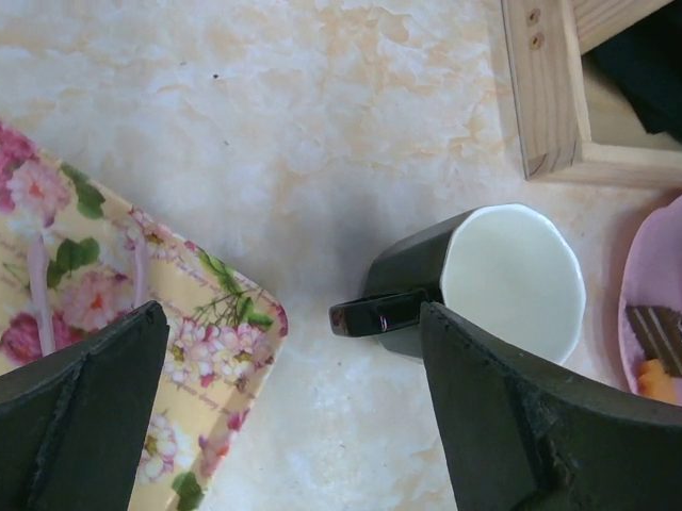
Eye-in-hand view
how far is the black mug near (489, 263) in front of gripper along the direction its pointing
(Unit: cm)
6.1 cm.

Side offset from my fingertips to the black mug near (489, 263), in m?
0.097 m to the right.

